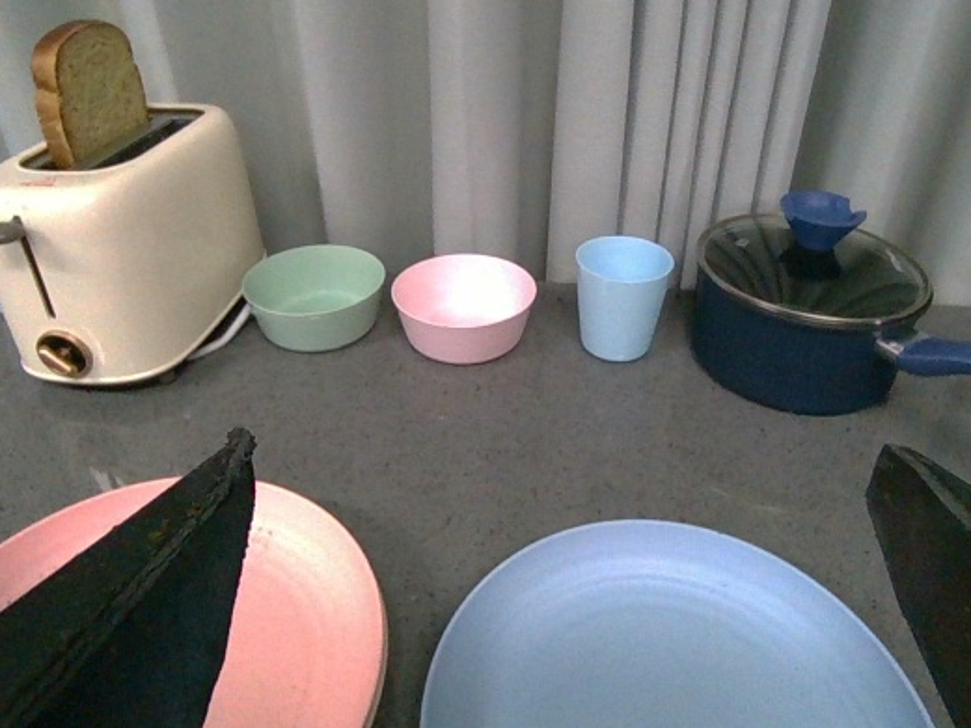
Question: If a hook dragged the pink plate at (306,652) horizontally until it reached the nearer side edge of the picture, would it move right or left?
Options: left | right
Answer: left

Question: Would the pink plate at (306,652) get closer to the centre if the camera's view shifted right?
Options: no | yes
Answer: no

